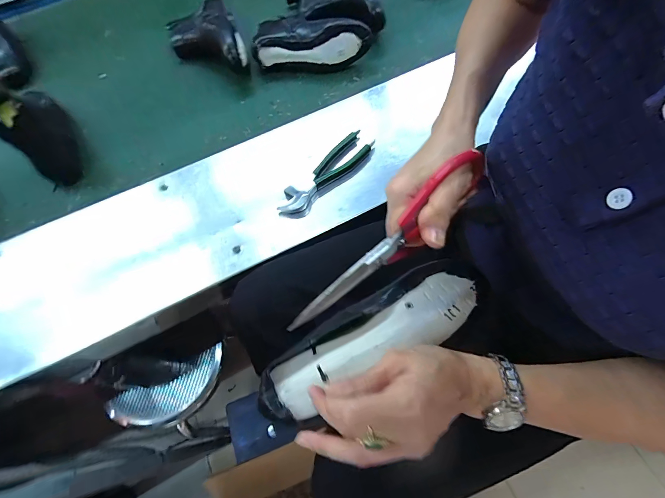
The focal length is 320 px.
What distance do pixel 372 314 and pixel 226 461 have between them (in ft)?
3.37

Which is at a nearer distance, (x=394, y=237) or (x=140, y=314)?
(x=394, y=237)

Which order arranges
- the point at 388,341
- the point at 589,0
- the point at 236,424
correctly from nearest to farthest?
the point at 589,0
the point at 388,341
the point at 236,424

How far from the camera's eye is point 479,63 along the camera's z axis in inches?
11.53

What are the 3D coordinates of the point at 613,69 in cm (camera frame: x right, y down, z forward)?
(15.5, -9.9, 17.6)

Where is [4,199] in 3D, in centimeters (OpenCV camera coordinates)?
(-59.9, -9.1, 58.1)

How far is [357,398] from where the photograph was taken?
0.21 metres

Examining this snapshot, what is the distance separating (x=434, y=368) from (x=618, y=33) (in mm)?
225

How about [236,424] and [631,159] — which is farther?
[236,424]

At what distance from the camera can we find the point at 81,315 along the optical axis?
17.68 inches

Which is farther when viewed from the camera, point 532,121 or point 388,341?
point 388,341

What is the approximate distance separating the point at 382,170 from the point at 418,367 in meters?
0.36

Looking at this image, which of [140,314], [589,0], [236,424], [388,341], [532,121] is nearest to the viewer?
[589,0]

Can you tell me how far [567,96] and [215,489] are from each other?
2.941 feet

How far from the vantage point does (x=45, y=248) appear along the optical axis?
495mm

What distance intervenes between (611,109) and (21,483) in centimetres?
69.2

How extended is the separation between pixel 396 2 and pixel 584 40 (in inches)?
28.40

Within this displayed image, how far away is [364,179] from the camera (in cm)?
51.0

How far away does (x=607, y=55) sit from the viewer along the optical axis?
17.5 cm

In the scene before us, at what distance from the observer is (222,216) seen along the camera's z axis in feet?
1.66

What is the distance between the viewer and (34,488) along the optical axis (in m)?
0.41

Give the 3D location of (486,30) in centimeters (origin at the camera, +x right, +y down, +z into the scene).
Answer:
(14.9, -21.1, 30.7)

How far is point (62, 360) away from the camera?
423mm
